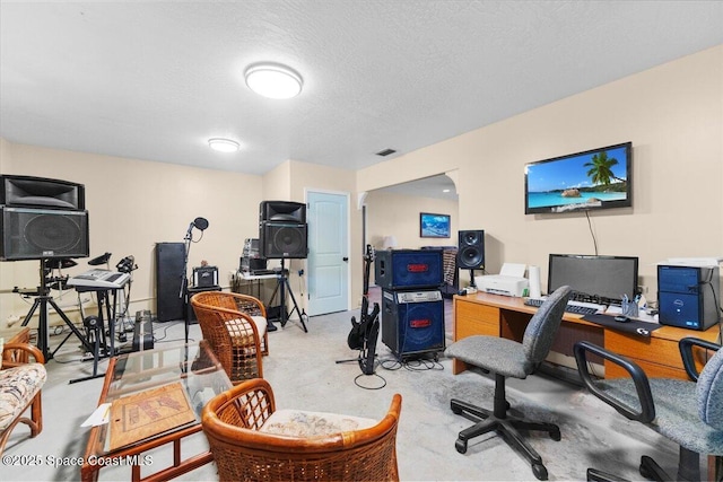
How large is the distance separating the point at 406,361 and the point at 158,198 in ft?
13.9

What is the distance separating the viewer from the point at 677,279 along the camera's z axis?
1.61m

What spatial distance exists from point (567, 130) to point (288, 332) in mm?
3661

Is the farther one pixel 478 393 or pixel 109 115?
pixel 109 115

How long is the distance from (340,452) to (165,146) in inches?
166

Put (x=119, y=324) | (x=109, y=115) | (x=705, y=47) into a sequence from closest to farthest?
(x=705, y=47) → (x=109, y=115) → (x=119, y=324)

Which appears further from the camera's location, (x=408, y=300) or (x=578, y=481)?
(x=408, y=300)

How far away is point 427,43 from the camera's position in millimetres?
1792

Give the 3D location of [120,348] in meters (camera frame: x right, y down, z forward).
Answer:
(-2.46, 1.09, 2.90)

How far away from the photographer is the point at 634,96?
212cm

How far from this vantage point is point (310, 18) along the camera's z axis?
1.59 metres

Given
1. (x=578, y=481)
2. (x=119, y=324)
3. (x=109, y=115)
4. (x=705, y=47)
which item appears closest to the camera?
(x=578, y=481)

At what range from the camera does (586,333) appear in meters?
2.34

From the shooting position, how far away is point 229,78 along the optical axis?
2.12 meters

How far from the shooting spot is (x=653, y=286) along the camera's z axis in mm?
2037

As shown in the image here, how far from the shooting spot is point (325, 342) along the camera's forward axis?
10.8ft

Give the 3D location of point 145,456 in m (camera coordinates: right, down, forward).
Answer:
(-1.17, 1.17, 1.55)

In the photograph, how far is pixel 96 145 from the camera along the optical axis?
354 cm

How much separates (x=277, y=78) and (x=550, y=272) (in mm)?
2649

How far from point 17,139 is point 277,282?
348cm

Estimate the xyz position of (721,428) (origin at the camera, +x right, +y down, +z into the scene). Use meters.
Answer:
(1.21, 0.63, 0.96)

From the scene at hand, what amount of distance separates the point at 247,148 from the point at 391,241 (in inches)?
153
